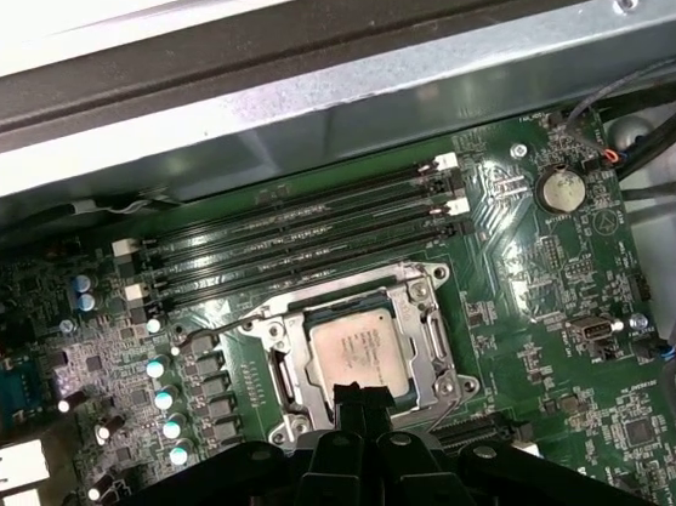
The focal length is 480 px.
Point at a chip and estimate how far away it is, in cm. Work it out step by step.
Pixel: (354, 347)
Opposite edges: (318, 371), (399, 349)
Span in pixels = sqrt((399 - 318)**2 + (371 - 349)**2) = 84 px
Real span ~ 3.8 cm
Distance = focal length * real span / span in pixels = 480 * 3.8 / 84 = 21.7 cm
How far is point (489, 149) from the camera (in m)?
0.23
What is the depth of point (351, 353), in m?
0.22
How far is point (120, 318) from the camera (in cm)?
22.6
